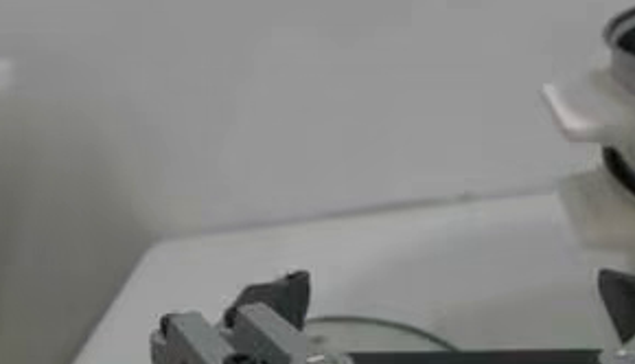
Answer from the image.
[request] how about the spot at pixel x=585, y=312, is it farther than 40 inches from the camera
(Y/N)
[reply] N
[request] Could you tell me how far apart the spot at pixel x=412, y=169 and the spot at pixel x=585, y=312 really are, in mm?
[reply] 254 millimeters
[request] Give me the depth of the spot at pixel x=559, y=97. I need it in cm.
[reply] 37 centimeters
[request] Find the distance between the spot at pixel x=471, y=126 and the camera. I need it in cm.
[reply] 70 centimeters
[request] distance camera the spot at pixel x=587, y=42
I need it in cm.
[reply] 66 centimeters
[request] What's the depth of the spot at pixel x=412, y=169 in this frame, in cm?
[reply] 73 centimeters
